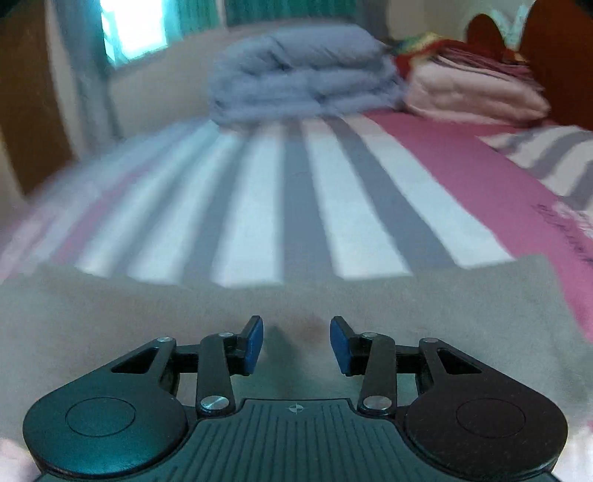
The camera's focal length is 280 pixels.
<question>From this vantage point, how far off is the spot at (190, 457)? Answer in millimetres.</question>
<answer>approximately 38 millimetres</answer>
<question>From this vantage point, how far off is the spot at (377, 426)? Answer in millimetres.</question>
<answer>approximately 48 millimetres</answer>
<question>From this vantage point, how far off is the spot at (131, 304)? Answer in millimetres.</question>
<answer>approximately 228 millimetres</answer>
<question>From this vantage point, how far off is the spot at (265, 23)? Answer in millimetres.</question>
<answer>approximately 1118 millimetres</answer>
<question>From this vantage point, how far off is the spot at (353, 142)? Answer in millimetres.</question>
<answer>approximately 474 millimetres</answer>
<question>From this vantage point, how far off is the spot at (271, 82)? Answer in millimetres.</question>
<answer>approximately 634 millimetres</answer>
